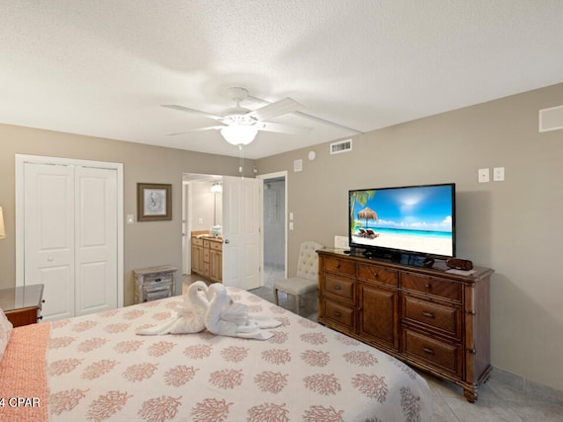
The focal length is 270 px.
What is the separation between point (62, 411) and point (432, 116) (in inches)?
137

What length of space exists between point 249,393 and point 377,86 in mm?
2229

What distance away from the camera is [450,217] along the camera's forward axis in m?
2.35

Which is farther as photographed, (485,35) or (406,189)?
(406,189)

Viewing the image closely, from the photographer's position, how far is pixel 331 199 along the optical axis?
3.86 metres

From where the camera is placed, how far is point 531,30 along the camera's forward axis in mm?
1468

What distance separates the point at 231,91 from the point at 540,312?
304 cm

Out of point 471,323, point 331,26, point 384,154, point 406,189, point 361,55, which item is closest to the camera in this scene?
point 331,26

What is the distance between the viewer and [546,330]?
2.13m

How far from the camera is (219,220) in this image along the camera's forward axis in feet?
21.0

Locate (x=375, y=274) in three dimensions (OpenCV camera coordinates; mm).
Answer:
(939, 631, 2691)

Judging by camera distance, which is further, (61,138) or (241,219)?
(241,219)

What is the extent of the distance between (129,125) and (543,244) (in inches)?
164

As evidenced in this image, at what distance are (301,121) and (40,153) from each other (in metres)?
3.16

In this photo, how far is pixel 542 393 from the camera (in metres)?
2.11

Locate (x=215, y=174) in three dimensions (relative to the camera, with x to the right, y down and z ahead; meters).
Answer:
(-1.15, -0.64, 4.72)

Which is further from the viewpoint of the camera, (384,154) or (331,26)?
(384,154)

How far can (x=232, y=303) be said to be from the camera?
1.86 metres

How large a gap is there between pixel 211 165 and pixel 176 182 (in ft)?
2.21

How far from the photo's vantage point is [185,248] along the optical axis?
5.99 m

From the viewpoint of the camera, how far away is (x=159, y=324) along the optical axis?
75.8 inches

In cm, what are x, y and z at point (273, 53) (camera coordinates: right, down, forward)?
(-5, -98, 168)

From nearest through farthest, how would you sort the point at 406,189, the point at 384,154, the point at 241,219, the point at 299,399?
the point at 299,399, the point at 406,189, the point at 384,154, the point at 241,219
